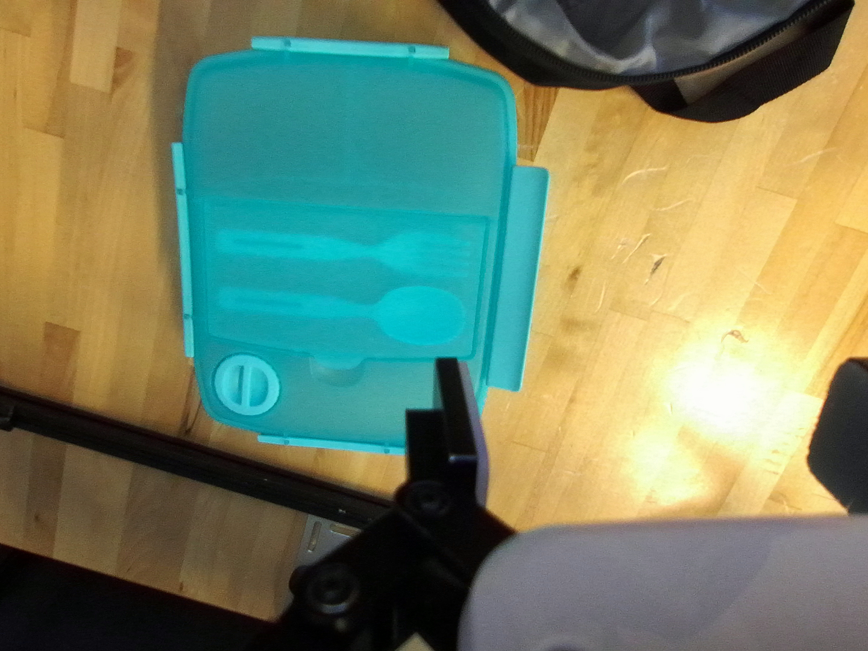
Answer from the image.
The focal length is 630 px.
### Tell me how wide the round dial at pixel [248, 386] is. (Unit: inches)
1.7 inches

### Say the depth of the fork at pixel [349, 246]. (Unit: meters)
0.361 meters

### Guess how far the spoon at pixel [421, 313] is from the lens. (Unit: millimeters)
370 millimeters

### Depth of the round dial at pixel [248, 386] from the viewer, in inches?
15.6 inches

